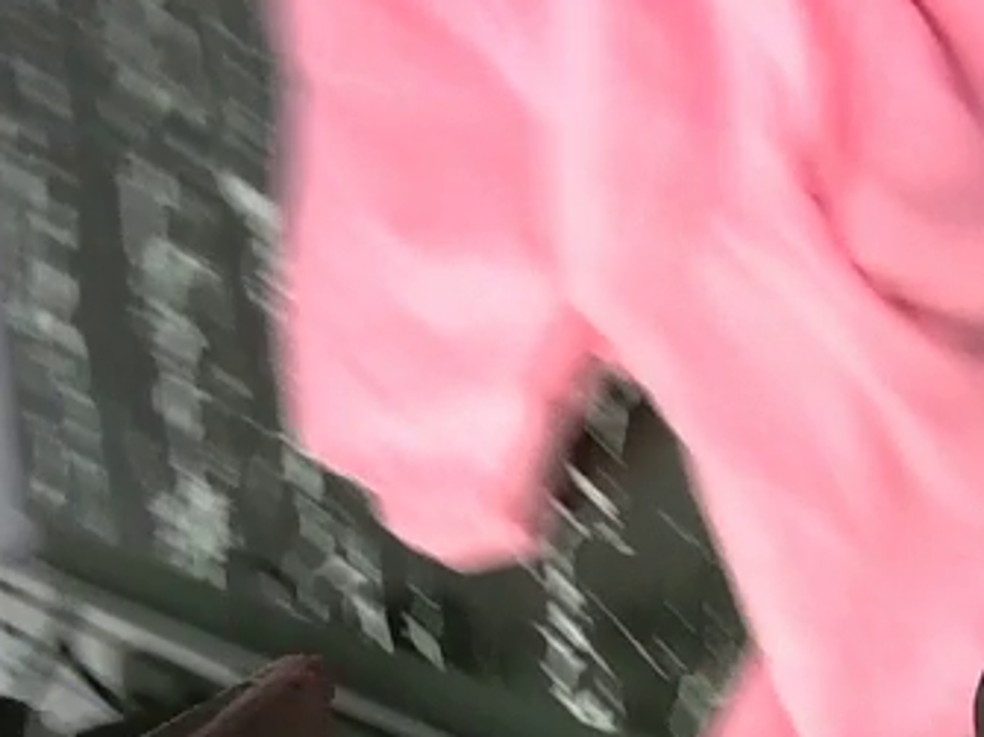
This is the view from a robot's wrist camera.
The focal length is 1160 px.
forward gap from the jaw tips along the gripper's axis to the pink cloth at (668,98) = 177 millimeters
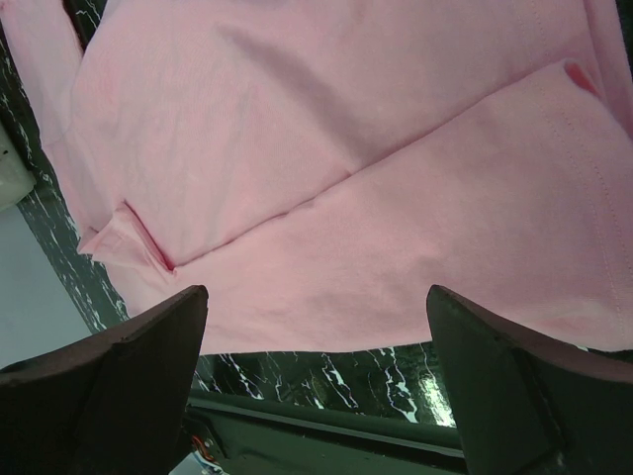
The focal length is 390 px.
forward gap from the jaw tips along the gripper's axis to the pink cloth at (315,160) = 120 millimeters
